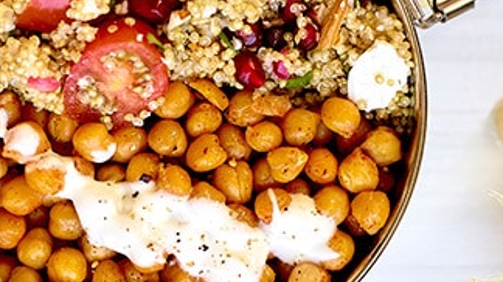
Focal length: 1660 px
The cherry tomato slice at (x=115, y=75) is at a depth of 39 cm.
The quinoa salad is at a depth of 40 cm.
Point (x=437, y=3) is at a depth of 40 cm.
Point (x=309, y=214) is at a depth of 40 cm.
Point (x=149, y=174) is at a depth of 40 cm.
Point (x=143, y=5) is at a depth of 39 cm.
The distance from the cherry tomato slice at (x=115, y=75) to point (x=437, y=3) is 8 cm.
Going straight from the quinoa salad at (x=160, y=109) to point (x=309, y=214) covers 4 cm.
